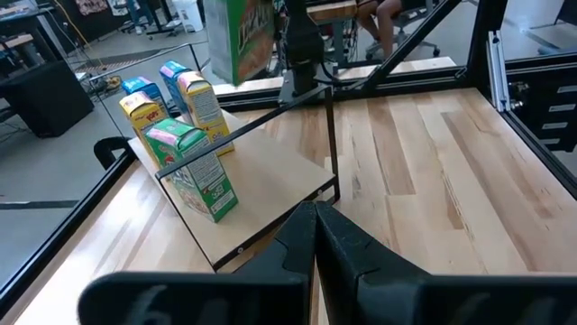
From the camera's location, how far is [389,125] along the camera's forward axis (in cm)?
56.2

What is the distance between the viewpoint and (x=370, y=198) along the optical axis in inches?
16.84

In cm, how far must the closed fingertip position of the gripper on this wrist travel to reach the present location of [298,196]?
28.2

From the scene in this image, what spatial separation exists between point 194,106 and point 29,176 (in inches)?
103.74

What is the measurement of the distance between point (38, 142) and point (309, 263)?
11.751 feet

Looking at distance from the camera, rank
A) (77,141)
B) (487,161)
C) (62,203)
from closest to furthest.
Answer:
1. (487,161)
2. (62,203)
3. (77,141)

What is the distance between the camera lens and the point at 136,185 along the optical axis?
21.64 inches

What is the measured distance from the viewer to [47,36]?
10.691 ft

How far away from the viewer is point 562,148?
0.66m

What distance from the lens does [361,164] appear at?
1.600ft

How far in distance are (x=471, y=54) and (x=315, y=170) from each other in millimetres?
429

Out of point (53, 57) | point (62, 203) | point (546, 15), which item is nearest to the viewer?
point (62, 203)

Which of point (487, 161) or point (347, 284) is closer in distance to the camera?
point (347, 284)

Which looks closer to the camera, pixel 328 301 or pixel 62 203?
pixel 328 301

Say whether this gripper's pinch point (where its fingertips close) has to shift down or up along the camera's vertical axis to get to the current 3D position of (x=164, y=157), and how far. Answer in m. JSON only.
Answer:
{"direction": "up", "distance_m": 0.028}

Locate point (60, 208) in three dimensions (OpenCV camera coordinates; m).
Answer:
(-1.471, 0.284, 1.851)

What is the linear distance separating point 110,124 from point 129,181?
8.658 feet

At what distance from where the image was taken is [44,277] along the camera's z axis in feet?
1.36

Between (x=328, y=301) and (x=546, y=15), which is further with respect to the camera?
(x=546, y=15)

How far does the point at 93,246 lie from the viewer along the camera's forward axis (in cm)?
44.7

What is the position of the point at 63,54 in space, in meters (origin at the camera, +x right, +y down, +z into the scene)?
(-2.686, -1.301, 3.418)

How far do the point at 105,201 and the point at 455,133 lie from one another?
0.64m

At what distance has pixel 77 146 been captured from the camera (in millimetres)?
2517

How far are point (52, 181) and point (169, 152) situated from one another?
241.6cm

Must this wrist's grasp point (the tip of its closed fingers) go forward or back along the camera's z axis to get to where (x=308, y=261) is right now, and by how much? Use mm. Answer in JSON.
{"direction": "back", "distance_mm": 47}

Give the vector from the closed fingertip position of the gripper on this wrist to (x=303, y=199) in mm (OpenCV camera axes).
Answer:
(7, 26, 277)

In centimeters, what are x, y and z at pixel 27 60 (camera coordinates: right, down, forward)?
(-269.6, -106.2, 296.5)
